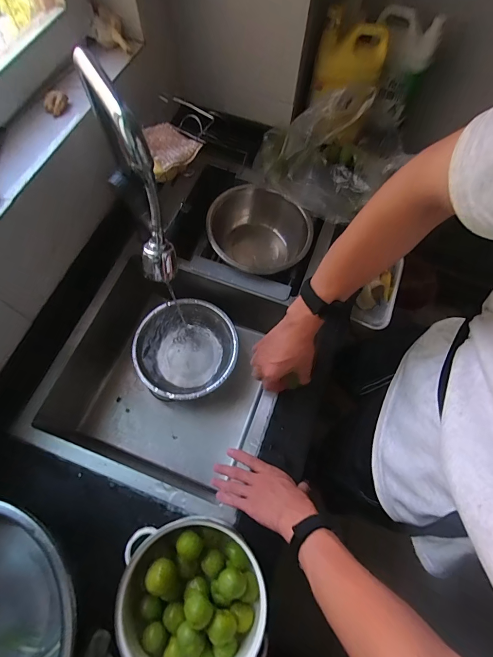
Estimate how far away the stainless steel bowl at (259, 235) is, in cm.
78.8
